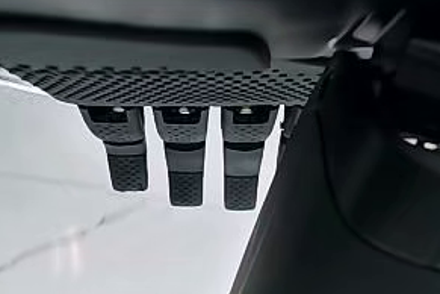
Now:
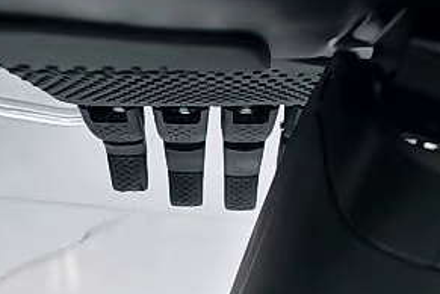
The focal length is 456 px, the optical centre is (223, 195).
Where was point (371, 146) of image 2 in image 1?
on the gripper
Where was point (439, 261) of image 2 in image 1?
on the gripper
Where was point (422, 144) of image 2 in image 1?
on the gripper
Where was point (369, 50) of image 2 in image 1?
on the gripper
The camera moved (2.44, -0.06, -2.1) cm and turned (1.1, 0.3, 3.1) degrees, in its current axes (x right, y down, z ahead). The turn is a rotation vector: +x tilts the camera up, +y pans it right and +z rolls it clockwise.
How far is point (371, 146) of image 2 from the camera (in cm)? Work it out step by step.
In image 1: it moves with the camera, so can't triangulate
Depth ≈ 5.7 cm
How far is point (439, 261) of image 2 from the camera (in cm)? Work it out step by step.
In image 1: it moves with the camera, so can't triangulate
Depth ≈ 5.8 cm
